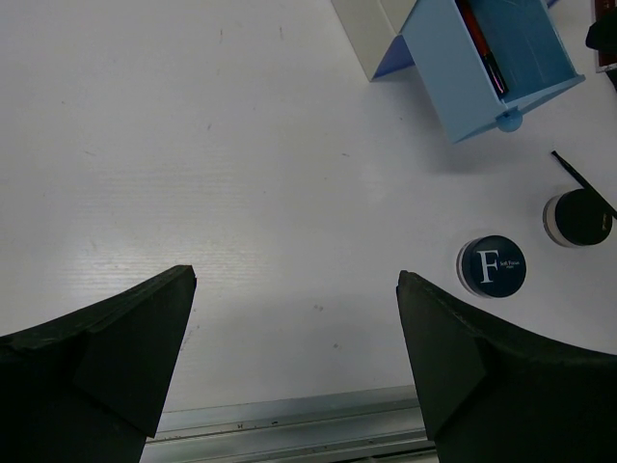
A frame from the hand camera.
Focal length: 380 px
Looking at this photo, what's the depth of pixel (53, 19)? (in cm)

37.9

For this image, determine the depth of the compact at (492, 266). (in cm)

38.0

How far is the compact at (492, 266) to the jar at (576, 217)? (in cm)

11.6

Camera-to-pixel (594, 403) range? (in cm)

5.1

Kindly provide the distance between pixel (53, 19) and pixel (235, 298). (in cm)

33.6

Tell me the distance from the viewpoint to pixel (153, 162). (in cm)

37.2

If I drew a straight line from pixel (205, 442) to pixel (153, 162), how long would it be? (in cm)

26.9

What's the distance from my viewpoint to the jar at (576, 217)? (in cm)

40.1

